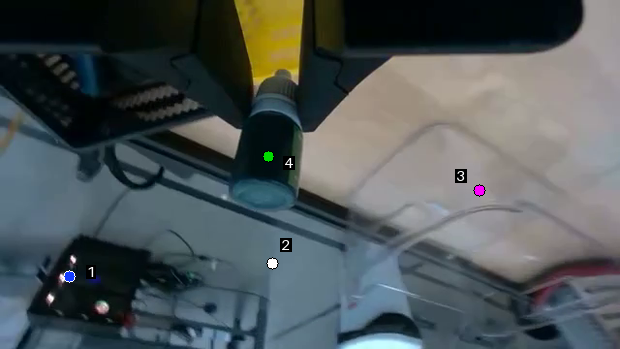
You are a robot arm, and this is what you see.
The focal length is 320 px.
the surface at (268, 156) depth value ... 0.084 m.
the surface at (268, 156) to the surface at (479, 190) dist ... 0.333 m.
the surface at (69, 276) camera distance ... 1.854 m.
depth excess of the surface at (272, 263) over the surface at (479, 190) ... 1.882 m.
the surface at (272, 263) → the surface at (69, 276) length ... 1.235 m.
